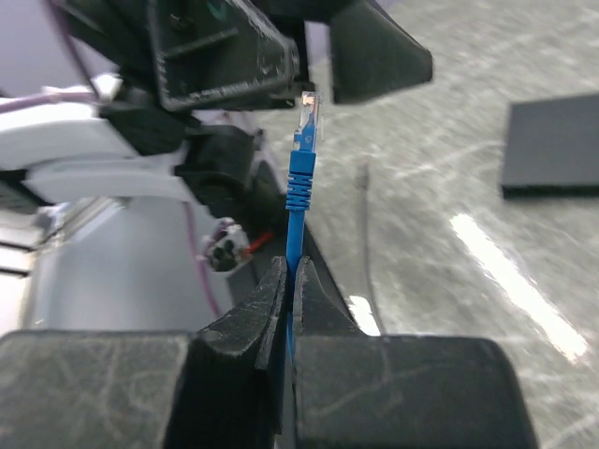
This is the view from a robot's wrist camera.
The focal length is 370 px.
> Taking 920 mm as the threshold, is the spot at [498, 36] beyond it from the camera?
no
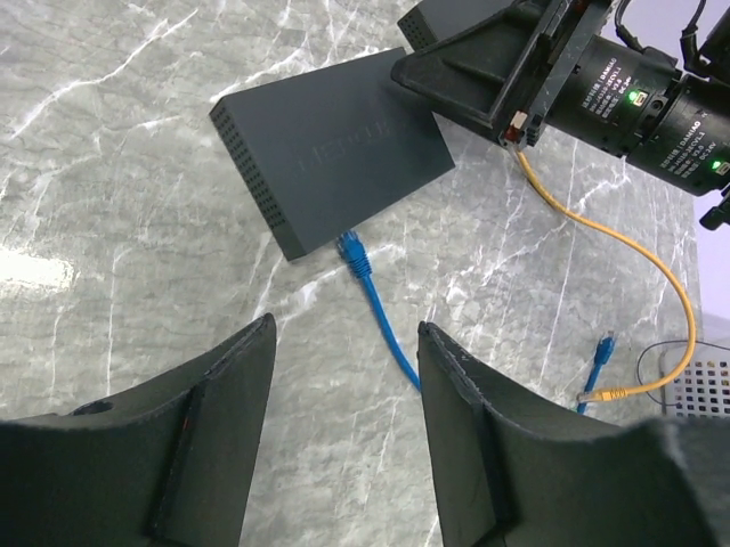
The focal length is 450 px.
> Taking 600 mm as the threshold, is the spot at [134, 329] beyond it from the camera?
no
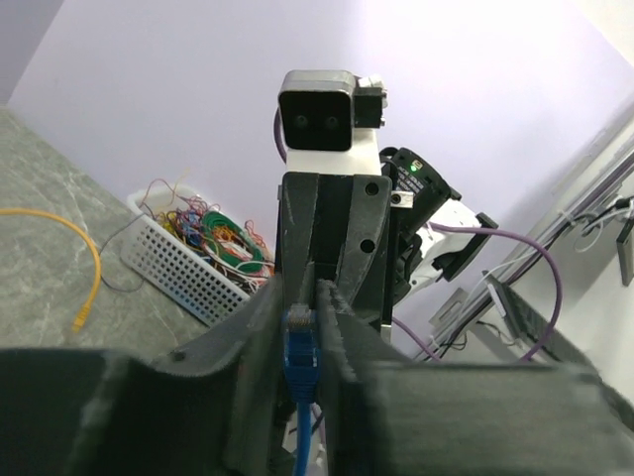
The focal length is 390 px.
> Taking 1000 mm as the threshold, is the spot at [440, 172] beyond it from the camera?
no
